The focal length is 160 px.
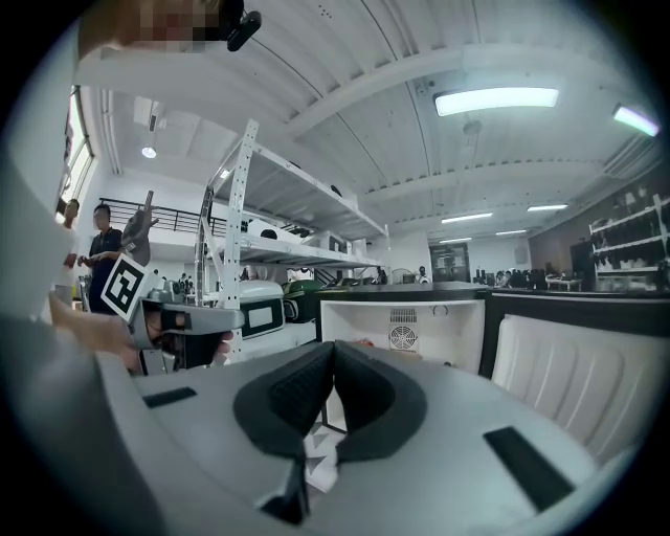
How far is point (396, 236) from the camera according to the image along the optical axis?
496.4 cm

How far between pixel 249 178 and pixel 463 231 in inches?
213.52

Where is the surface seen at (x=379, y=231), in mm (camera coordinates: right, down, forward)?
(567, -430, 1924)

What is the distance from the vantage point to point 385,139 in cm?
158.6

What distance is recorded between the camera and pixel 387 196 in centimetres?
275.5

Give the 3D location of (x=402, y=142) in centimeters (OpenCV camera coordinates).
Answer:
(86.0, -155.8, 160.7)

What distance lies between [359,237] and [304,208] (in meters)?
1.177

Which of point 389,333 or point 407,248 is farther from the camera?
point 407,248

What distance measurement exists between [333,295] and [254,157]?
27.21 inches

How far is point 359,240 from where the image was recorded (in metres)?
2.418

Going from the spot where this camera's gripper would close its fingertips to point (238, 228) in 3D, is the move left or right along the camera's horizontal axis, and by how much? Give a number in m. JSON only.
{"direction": "left", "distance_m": 0.329}

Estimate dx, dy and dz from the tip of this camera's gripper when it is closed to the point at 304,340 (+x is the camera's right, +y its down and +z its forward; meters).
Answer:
(-0.136, 0.300, 0.588)

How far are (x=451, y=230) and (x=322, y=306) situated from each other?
5312 mm

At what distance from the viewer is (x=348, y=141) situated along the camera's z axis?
5.375 feet

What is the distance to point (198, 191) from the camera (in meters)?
2.582

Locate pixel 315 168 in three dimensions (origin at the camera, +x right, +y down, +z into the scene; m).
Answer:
(-0.281, -1.459, 2.122)

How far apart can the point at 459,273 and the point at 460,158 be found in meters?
3.527

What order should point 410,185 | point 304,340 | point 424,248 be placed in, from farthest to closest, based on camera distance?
point 424,248 > point 410,185 > point 304,340

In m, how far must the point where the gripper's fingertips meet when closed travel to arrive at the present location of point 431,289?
0.303

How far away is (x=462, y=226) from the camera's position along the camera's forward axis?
153.94 inches

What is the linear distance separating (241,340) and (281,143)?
6.804ft

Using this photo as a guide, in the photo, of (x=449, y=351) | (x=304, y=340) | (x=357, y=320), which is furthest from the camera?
(x=304, y=340)

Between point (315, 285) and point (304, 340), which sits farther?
point (315, 285)

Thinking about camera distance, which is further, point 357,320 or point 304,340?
point 304,340

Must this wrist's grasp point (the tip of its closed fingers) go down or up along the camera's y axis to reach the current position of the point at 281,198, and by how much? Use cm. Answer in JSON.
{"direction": "up", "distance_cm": 52.4}

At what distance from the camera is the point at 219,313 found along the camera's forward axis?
153mm

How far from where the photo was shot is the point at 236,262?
1.580 feet
